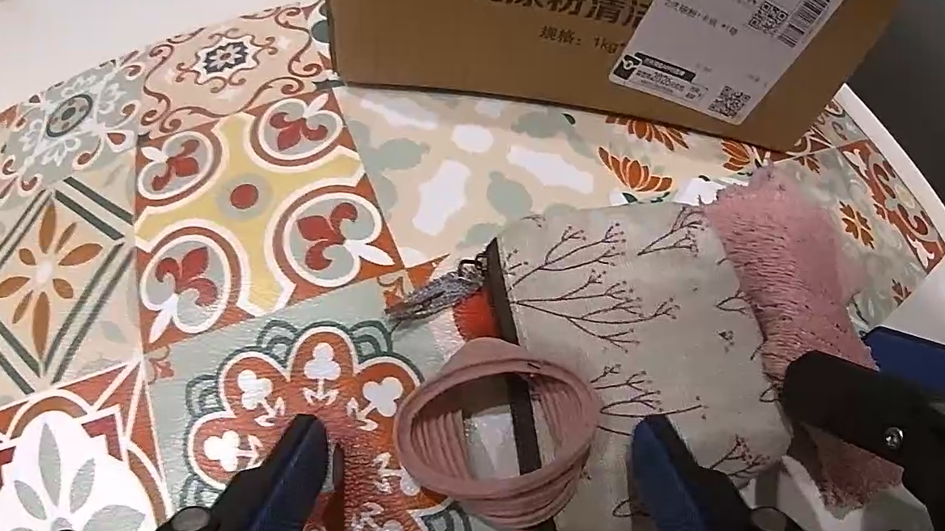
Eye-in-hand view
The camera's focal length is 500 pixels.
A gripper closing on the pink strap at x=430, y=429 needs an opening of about 4.3 cm.
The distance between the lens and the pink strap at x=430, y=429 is 12.2 cm.
